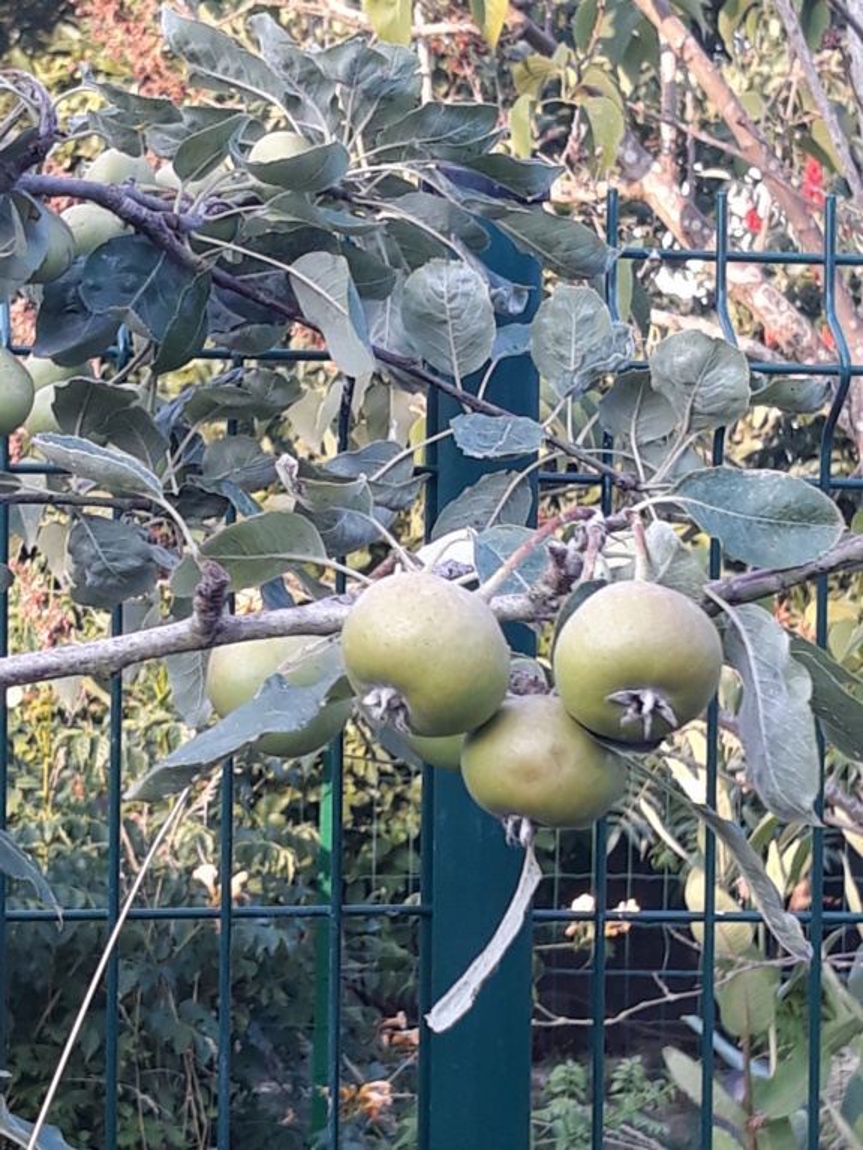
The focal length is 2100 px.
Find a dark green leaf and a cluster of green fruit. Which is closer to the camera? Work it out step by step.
Dark green leaf: at (761, 515), depth: about 72.2 cm
Cluster of green fruit: at (475, 709), depth: about 60.6 cm
Depths: 60.6 < 72.2
Answer: cluster of green fruit
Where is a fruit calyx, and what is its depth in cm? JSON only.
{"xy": [643, 709], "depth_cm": 59.3}
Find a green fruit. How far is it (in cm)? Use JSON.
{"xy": [637, 662], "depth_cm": 59.1}
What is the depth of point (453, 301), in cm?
90.8
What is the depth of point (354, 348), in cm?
89.4
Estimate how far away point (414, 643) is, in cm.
59.5
